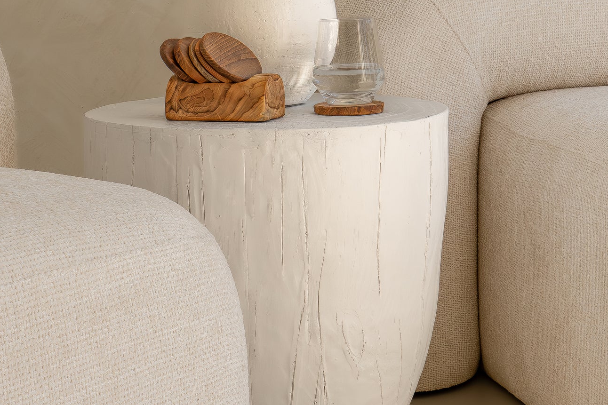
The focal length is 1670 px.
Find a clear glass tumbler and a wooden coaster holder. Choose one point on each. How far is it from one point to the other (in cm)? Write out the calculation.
Clear glass tumbler: at (348, 61), depth ≈ 231.7 cm
Wooden coaster holder: at (225, 100), depth ≈ 222.6 cm
Gap across the image ≈ 17.2 cm
Depth gap = 231.7 - 222.6 = 9.1 cm
Total distance = √(gap across the image² + depth gap²) = √(17.2² + 9.1²) = 19.5 cm
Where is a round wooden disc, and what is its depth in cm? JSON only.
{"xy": [349, 108], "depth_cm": 227.6}
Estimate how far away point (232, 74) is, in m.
2.240
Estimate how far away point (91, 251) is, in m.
1.702
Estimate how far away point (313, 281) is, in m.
2.177
